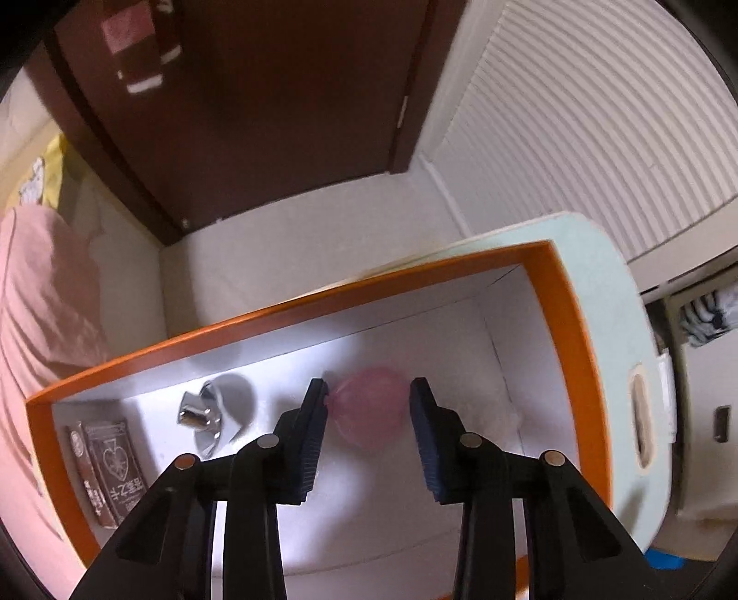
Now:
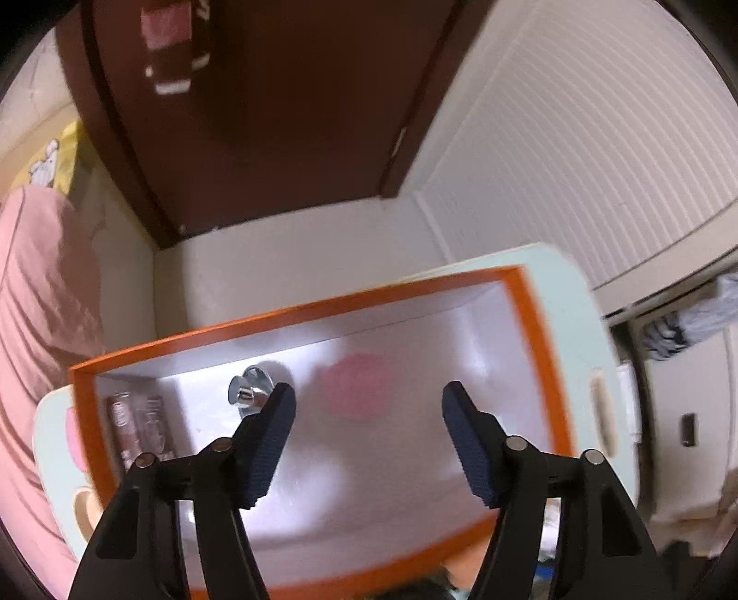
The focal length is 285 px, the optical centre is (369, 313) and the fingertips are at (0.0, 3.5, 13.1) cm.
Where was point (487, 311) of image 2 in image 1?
[508, 300]
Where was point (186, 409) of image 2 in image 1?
[148, 433]
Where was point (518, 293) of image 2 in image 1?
[544, 276]
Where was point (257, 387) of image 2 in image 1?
[208, 409]
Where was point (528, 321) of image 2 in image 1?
[556, 310]
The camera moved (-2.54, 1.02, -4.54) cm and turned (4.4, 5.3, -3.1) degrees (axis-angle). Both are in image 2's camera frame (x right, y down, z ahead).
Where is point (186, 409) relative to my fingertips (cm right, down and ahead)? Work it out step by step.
In image 1: (148, 433)
Lens distortion: too large to triangulate
Estimated depth ≈ 14.1 cm
Right of the camera ≈ -11.2 cm
Down from the camera ≈ 5.9 cm
Offset = (right, down, depth) - fingertips = (-11.2, 5.9, 14.1) - (0.0, 3.5, 13.1) = (-11.2, 2.4, 1.0) cm
If I closed now, would that point be between the fingertips? no
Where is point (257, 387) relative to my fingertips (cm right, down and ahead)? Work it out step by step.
In image 1: (208, 409)
Lens distortion: too large to triangulate
Estimated depth ≈ 14.0 cm
Right of the camera ≈ -6.0 cm
Down from the camera ≈ 4.0 cm
Offset = (right, down, depth) - fingertips = (-6.0, 4.0, 14.0) - (0.0, 3.5, 13.1) = (-6.0, 0.5, 0.9) cm
If I closed now, would that point be between the fingertips? no
